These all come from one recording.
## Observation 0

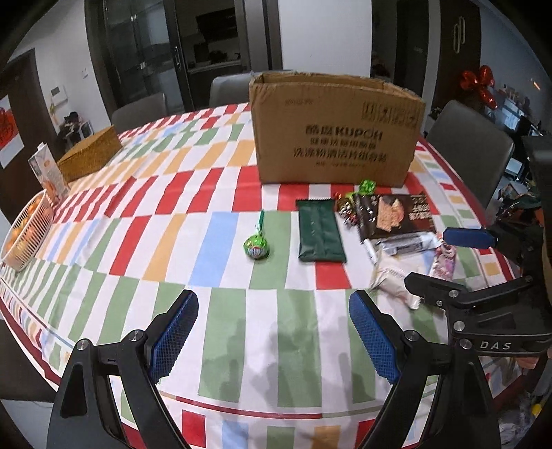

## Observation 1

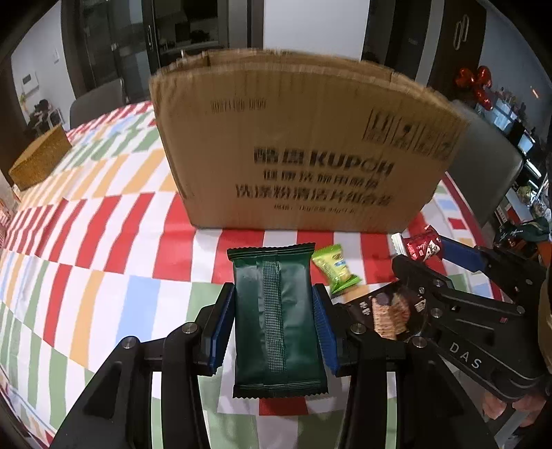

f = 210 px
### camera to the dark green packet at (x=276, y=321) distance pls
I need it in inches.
Approximately 4.2 inches

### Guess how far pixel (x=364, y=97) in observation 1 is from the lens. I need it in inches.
Approximately 3.8 inches

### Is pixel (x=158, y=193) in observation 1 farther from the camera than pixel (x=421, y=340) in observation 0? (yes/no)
Yes

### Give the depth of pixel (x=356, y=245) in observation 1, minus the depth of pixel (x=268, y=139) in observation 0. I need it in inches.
-2.0 inches

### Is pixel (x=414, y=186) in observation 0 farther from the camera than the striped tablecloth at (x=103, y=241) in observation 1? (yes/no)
Yes

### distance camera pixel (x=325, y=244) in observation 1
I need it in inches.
Approximately 8.1 inches

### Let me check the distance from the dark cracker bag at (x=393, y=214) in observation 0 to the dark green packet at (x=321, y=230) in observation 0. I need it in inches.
Approximately 3.8 inches

